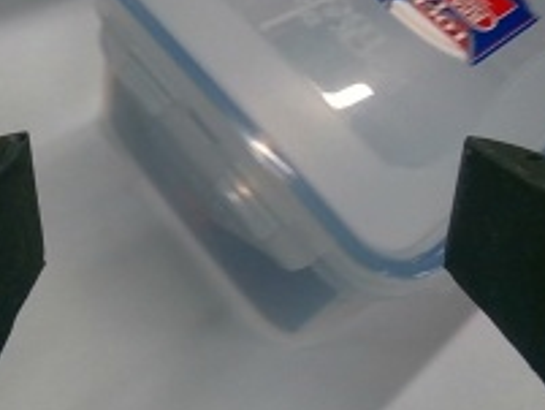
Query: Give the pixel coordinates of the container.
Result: 391,39
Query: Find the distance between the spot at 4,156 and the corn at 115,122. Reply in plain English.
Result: I'd need a view that shows the corn, and this one doesn't.
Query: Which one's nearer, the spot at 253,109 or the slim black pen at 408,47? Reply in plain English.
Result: This photo doesn't show any slim black pen.
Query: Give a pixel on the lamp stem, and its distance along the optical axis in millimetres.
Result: I don't see the lamp stem anywhere in the frame.
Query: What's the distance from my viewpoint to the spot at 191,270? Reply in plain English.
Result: The camera sees the spot at 191,270 at a depth of 189 mm.
